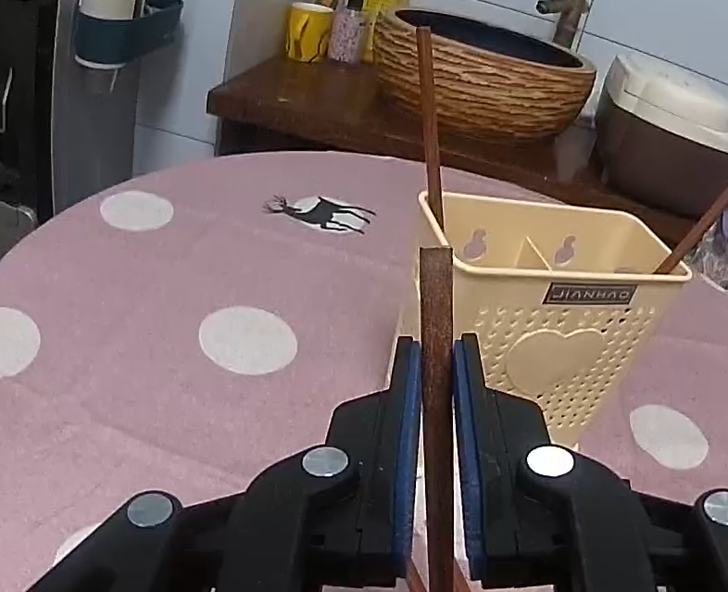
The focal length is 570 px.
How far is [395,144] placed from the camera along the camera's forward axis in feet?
2.563

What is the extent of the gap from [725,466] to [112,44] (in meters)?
0.802

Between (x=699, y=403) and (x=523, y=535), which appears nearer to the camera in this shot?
(x=523, y=535)

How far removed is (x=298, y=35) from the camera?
991 mm

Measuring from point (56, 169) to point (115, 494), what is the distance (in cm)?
62.2

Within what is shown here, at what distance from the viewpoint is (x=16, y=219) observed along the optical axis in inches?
28.50

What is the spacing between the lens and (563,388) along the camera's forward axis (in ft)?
1.001

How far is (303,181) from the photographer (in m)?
0.611

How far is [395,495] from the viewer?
0.257 ft

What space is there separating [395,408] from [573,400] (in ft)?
0.832

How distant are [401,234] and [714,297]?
373 mm

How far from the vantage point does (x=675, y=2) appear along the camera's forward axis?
948 mm

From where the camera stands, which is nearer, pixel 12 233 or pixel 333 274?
pixel 333 274

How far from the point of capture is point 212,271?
449 mm

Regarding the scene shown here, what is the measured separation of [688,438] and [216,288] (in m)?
0.383

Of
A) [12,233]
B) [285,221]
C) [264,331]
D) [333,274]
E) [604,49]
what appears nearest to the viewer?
[264,331]

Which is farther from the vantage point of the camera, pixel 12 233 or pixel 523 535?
pixel 12 233

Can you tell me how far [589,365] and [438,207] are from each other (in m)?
0.121

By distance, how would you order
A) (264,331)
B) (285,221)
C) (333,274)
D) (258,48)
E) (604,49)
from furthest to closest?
(604,49), (258,48), (285,221), (333,274), (264,331)

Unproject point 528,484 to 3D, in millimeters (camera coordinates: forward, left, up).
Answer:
(76, -22, -28)

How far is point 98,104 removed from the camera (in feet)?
2.557

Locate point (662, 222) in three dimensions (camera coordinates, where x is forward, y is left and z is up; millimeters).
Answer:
(754, -440, 99)

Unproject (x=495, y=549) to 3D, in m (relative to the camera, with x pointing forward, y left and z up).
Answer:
(0.068, -0.016, -0.034)
